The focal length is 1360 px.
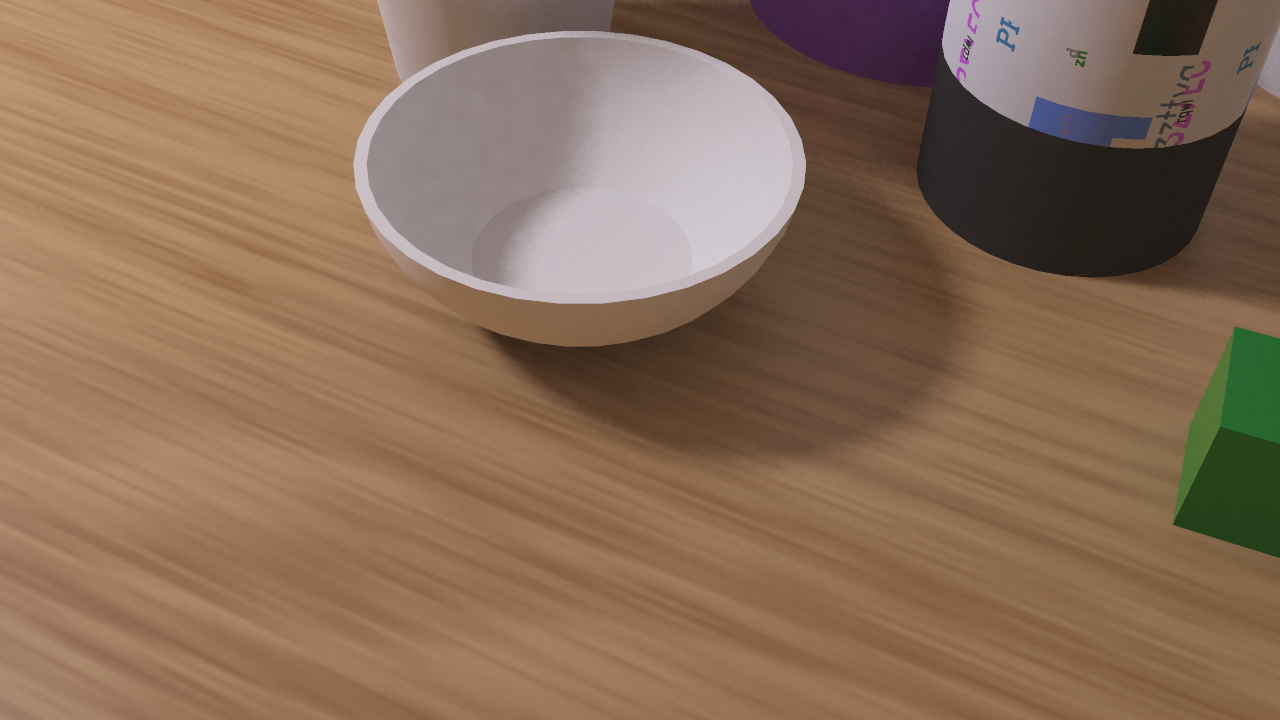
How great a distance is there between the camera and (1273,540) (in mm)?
279

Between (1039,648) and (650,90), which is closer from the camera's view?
(1039,648)

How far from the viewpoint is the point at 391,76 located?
400 mm

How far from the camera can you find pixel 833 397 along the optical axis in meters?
0.311

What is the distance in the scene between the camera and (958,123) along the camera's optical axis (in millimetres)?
338

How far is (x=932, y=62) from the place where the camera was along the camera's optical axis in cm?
39.6

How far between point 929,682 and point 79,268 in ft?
0.741

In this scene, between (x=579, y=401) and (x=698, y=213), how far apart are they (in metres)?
0.066

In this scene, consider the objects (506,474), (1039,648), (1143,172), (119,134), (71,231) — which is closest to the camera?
(1039,648)

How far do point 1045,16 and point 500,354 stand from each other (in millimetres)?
145

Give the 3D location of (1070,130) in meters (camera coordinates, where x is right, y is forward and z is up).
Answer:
(0.100, 0.315, 0.053)

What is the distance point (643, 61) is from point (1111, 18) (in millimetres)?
117

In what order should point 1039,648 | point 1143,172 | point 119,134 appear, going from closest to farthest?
point 1039,648
point 1143,172
point 119,134

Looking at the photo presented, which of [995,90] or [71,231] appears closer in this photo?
[995,90]

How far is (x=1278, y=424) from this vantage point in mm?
266

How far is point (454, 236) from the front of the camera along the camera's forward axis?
338 millimetres

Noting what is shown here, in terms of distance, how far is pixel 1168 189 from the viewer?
326mm

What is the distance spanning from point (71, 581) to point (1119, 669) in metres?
0.207

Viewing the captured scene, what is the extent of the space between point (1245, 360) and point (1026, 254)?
0.244ft

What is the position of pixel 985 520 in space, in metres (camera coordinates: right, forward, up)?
(0.073, 0.287, -0.034)

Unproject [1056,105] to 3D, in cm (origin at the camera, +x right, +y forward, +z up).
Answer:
(9.6, 31.2, 5.9)

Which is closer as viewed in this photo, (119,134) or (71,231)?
(71,231)

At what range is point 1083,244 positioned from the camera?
0.336 meters
